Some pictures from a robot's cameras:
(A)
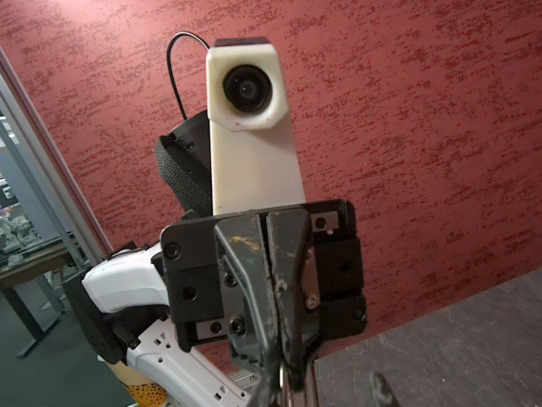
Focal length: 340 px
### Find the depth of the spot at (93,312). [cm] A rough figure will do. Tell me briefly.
Depth: 45 centimeters.

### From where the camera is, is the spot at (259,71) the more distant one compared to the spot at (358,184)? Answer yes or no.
no

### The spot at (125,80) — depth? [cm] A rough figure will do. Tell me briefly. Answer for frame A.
63 centimeters from the camera.

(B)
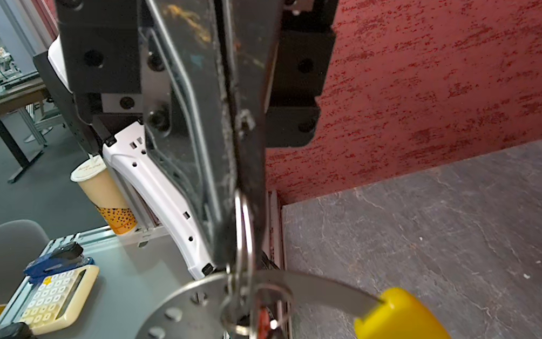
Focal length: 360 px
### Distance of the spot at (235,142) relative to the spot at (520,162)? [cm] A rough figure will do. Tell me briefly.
Close to 72 centimeters.

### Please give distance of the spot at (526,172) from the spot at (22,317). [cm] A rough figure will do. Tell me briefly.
I'd say 92 centimeters.

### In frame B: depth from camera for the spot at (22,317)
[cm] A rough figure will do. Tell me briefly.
67 centimeters or so.

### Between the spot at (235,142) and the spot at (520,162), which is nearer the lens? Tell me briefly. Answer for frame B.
It looks like the spot at (235,142) is nearer.

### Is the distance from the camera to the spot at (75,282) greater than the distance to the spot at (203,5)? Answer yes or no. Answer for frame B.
yes

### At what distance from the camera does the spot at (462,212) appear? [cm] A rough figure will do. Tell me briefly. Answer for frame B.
Roughly 61 centimeters from the viewpoint.

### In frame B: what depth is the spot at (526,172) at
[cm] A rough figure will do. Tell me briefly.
63 centimeters from the camera.

